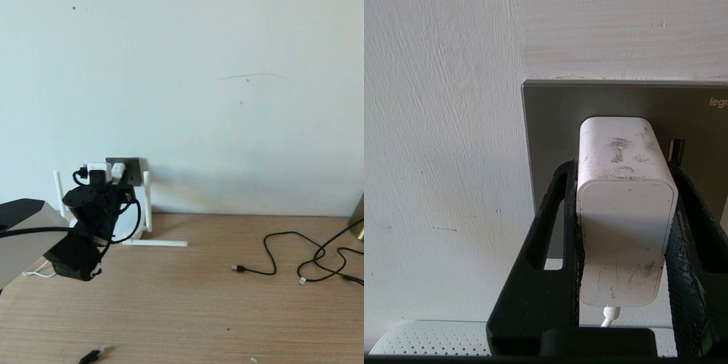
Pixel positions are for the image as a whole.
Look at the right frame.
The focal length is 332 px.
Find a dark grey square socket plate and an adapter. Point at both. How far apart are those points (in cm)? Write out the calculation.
Dark grey square socket plate: at (638, 101), depth ≈ 12.8 cm
Adapter: at (623, 202), depth ≈ 9.7 cm
Offset across the image ≈ 3.9 cm
Depth offset = 12.8 − 9.7 = 3.1 cm
Distance = √(offset across the image² + depth offset²) = √(3.9² + 3.1²) = 5.0 cm
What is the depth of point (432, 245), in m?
0.181
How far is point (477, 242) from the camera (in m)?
0.179
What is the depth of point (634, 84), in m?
0.125
